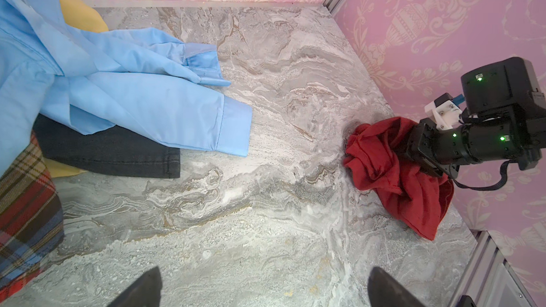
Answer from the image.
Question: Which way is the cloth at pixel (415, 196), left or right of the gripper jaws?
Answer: For the cloth at pixel (415, 196), it's right.

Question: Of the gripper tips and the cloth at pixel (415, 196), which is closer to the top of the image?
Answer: The cloth at pixel (415, 196) is closer to the top edge than the gripper tips.

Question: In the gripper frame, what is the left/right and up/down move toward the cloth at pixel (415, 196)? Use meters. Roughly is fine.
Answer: You'd move 0.29 meters right and 0.16 meters down.

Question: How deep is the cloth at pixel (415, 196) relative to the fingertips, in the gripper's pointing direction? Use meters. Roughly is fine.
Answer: 0.27 meters from the fingertips.

